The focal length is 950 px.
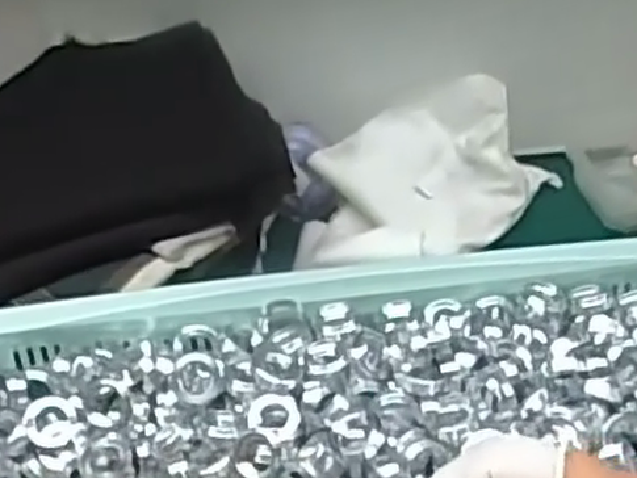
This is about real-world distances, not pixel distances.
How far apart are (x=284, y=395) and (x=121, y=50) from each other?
0.888 ft

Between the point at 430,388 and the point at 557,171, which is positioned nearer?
the point at 430,388

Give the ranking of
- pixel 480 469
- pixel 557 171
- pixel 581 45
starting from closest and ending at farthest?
pixel 480 469
pixel 557 171
pixel 581 45

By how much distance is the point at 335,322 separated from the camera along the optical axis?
422 millimetres

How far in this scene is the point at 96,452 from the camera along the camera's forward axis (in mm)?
391

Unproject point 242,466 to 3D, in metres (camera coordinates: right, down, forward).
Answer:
(-0.031, 0.092, 0.381)

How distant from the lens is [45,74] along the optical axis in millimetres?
577

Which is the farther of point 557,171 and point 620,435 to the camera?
point 557,171

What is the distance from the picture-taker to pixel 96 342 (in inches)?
16.75

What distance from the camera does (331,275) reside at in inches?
18.64

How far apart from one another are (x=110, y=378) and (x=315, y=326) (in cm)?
9.2

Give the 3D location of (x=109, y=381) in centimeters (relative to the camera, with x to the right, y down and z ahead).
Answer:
(-9.0, 6.1, 40.6)

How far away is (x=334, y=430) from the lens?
0.38 metres

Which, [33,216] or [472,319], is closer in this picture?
[472,319]

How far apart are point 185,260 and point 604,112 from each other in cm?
47.9

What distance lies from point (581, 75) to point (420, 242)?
0.37 m

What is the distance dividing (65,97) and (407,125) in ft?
0.74

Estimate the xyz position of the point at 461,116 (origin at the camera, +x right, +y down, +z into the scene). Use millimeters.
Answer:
(96, -82, 643)

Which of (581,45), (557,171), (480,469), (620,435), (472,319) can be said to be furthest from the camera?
(581,45)

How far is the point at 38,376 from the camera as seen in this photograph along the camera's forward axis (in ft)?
1.37

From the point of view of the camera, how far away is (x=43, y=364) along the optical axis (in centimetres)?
42.0

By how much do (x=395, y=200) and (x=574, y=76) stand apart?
0.32 meters

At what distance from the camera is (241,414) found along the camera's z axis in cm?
39.6
